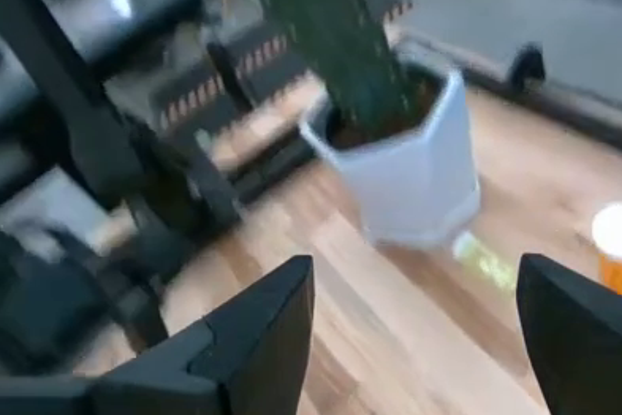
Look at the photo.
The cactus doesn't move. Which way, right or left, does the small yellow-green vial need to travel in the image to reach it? left
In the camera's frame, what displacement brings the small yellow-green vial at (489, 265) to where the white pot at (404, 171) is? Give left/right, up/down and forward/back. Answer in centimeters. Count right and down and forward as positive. [-7.7, -8.1, -3.1]
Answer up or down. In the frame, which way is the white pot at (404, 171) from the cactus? down
